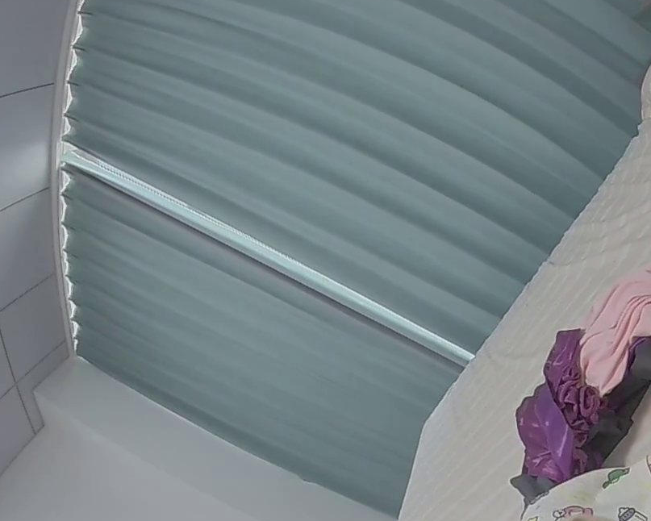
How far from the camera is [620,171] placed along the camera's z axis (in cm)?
98.8

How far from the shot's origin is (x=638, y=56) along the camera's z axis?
123.4cm

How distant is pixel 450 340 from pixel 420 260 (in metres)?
0.43

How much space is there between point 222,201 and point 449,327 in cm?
124.5

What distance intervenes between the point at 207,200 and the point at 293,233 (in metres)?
0.47

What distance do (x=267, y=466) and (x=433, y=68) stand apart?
2.63m

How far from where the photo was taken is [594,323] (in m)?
0.47

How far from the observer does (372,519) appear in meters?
2.62

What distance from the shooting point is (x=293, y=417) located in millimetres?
2567

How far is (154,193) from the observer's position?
2.26 metres

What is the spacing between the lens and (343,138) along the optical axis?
1.79 meters

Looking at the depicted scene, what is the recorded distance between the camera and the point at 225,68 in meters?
1.88

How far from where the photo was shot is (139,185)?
89.88 inches

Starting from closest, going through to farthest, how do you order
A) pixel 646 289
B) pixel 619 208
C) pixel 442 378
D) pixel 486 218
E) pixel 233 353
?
pixel 646 289
pixel 619 208
pixel 486 218
pixel 442 378
pixel 233 353

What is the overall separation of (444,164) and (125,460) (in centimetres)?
279.5

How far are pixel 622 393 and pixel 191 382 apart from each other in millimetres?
2763

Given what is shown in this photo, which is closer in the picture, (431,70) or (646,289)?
(646,289)

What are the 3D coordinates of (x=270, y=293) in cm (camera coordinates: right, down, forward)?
(-28.1, 16.4, 222.8)

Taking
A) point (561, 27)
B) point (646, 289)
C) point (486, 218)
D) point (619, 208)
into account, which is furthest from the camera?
point (486, 218)

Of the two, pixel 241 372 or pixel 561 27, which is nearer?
pixel 561 27

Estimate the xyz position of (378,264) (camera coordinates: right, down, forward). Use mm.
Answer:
(237, 17, 1938)

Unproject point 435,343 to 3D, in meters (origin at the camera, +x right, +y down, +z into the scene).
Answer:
(0.512, 0.381, 1.924)

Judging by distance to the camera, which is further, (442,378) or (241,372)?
(241,372)
